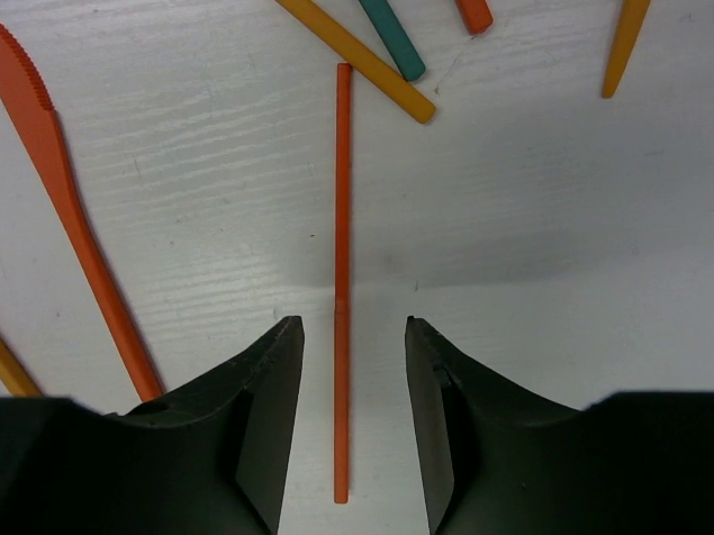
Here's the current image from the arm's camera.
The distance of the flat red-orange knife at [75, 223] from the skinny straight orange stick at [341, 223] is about 0.09 m.
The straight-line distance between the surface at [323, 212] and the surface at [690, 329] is 0.15 m.
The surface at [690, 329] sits 0.17 m from the camera.
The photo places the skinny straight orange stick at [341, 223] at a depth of 0.15 m.
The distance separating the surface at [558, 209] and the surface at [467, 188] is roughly 0.03 m.
